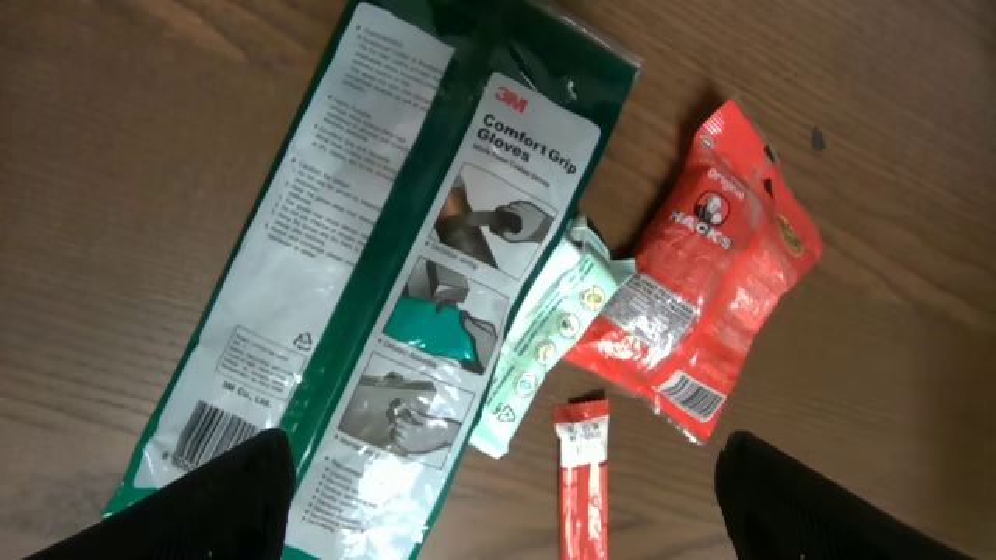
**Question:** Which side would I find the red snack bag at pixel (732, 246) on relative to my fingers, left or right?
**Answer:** For the red snack bag at pixel (732, 246), it's right.

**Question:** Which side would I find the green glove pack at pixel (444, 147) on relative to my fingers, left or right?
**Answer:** For the green glove pack at pixel (444, 147), it's left.

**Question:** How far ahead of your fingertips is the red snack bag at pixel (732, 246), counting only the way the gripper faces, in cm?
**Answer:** 17.3 cm forward.

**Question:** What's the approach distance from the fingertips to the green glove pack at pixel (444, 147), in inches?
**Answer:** Roughly 6.5 in ahead of the tips.

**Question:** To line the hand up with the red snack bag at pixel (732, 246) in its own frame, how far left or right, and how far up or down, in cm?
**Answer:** The alignment correction needed for the red snack bag at pixel (732, 246) in the gripper's frame is 12.1 cm right and 2.7 cm down.

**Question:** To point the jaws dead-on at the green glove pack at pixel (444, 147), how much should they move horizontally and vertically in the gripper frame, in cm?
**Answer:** The alignment correction needed for the green glove pack at pixel (444, 147) in the end effector's frame is 2.6 cm left and 2.5 cm up.

